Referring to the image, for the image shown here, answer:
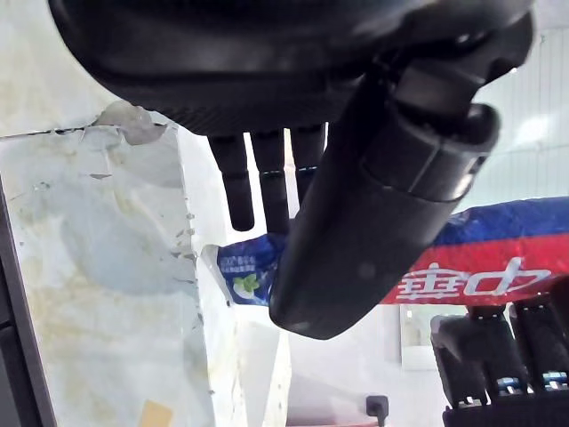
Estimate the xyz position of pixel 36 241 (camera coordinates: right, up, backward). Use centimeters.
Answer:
(-17.3, -1.1, -17.6)

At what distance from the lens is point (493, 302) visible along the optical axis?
0.324ft

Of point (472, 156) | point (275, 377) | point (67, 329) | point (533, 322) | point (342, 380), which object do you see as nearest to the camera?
point (472, 156)

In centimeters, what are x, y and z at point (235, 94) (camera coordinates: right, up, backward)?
(-1.2, 2.5, -5.1)

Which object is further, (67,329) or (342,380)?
(342,380)

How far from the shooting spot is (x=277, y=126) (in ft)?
0.233

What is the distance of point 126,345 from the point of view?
0.179m

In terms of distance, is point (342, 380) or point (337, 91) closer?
point (337, 91)

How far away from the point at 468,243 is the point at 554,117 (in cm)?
92.7

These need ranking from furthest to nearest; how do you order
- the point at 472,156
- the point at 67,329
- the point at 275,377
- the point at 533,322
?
the point at 275,377 → the point at 67,329 → the point at 533,322 → the point at 472,156

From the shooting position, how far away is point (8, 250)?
177 mm

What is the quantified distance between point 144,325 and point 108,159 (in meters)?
0.109

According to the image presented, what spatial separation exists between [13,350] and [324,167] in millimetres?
264

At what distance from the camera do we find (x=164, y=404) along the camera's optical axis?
18.1 centimetres

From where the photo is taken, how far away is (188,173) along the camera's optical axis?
0.188 meters

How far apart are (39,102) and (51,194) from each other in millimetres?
59

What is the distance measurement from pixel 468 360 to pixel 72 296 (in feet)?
0.817

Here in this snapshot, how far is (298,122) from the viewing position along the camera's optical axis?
68mm

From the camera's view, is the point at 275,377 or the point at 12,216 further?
the point at 275,377

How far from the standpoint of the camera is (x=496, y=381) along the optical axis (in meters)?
0.147

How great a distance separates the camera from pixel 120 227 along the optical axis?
0.566 feet

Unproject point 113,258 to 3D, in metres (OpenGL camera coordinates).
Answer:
(-0.120, -0.022, -0.175)

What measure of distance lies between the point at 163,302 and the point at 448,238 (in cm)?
17.0
